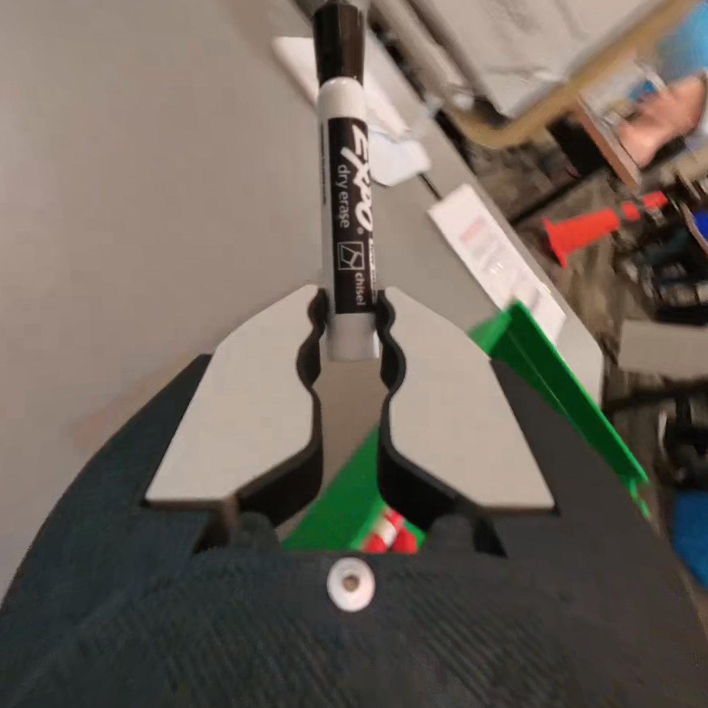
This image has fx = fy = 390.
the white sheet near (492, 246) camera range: 603 mm.
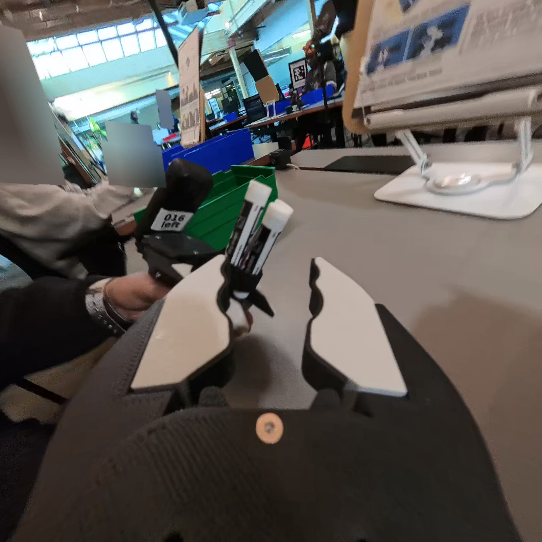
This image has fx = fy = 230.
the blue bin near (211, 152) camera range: 831 mm.
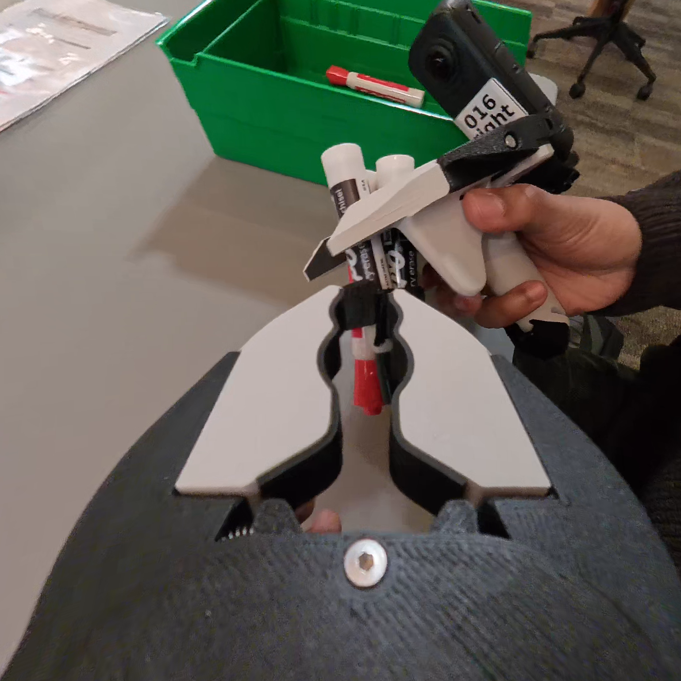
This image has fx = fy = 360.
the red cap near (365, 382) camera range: 172 mm.
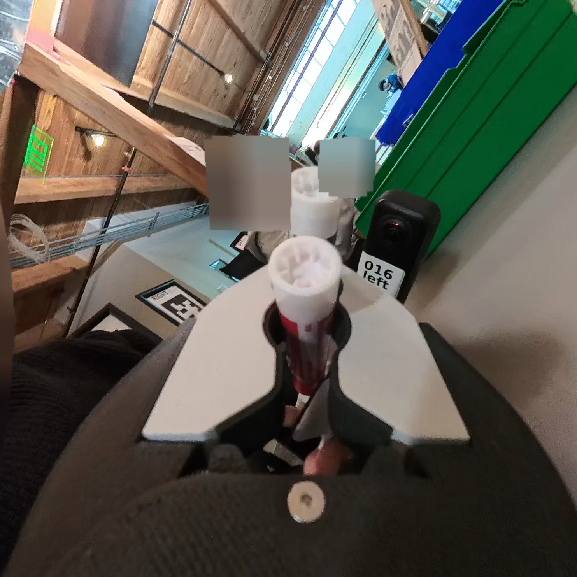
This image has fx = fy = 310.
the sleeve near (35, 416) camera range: 284 mm.
